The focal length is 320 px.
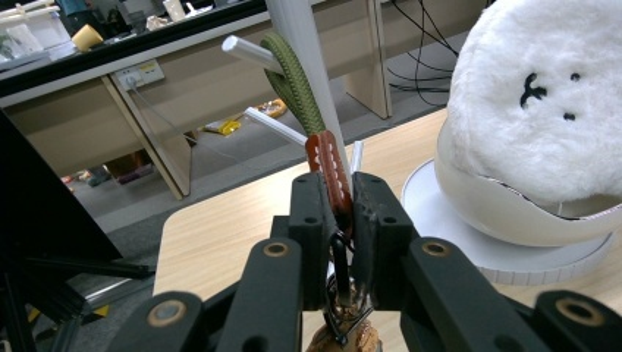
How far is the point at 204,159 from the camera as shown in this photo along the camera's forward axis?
6.149 ft

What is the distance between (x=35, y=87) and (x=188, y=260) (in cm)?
121.2

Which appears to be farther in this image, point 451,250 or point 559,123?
point 559,123

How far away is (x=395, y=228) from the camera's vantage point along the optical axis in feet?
0.250

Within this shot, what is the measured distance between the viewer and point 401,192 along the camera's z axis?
34.3 centimetres

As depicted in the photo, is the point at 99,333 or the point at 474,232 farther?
the point at 99,333

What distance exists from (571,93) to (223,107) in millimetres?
1362

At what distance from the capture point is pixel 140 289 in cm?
118.2

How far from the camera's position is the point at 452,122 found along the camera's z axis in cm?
21.0

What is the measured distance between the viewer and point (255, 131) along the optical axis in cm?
202.1

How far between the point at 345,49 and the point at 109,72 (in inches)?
39.68

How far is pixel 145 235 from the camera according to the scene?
56.37 inches

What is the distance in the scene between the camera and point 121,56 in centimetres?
116.6

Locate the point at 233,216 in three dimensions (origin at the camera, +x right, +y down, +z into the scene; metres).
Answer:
(-0.091, 0.049, 0.383)

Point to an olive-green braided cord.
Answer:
(291, 78)

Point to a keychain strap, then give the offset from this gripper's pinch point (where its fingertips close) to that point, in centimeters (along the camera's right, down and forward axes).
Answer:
(329, 172), offset (-0.4, -0.8, 0.1)

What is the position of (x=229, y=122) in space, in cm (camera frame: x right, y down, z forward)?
(-54.0, -35.8, 214.9)

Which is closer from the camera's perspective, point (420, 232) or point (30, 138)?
point (420, 232)

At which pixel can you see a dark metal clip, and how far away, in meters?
(341, 292), 0.088 meters

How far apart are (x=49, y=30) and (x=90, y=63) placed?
532mm
